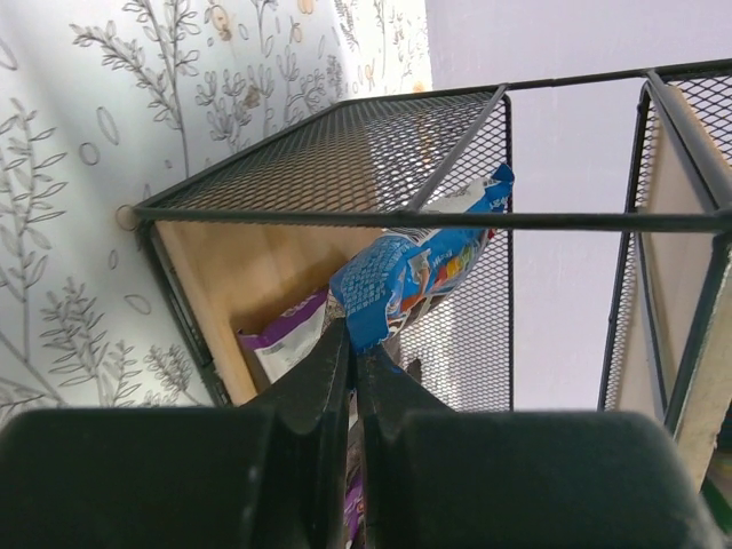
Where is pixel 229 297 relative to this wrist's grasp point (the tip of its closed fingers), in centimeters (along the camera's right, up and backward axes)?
(-4.8, 1.1, -2.2)

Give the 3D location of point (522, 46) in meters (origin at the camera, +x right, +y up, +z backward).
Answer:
(0.138, 0.193, -0.370)

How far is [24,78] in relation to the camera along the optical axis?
0.12 metres

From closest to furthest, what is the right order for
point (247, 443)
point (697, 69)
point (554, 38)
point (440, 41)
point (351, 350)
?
point (247, 443) → point (351, 350) → point (697, 69) → point (554, 38) → point (440, 41)

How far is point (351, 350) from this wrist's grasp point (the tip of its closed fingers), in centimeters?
3.4

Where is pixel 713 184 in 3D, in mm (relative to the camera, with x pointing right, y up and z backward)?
(74, 20, -92)

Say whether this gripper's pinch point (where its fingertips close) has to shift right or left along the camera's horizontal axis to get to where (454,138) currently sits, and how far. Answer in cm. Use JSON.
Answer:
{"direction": "right", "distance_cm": 3.5}

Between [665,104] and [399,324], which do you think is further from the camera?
[665,104]

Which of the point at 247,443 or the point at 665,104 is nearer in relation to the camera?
the point at 247,443

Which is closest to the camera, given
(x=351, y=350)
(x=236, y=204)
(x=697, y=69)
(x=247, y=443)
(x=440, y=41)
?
(x=247, y=443)

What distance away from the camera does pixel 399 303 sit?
4.80 inches

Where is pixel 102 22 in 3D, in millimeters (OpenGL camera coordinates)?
(-77, 77, -134)

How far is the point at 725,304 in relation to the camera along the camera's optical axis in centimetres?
9.0

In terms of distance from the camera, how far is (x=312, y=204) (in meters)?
0.12

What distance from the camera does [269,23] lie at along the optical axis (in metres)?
0.20

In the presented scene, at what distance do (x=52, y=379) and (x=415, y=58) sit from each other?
1.112 ft

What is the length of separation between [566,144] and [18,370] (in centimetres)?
41.3

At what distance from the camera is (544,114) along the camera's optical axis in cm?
38.9

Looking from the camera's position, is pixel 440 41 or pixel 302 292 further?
pixel 440 41

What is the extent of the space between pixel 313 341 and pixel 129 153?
9.8cm

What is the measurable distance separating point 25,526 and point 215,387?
0.16 metres

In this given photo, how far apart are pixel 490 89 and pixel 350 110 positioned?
2.81 inches

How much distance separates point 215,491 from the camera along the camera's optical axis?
0.03 metres

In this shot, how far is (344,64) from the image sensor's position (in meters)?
0.26

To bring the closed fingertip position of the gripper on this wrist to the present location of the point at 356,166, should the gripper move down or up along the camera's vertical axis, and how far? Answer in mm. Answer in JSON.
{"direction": "up", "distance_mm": 54}

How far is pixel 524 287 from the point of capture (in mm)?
494

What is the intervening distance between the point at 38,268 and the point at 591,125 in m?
0.40
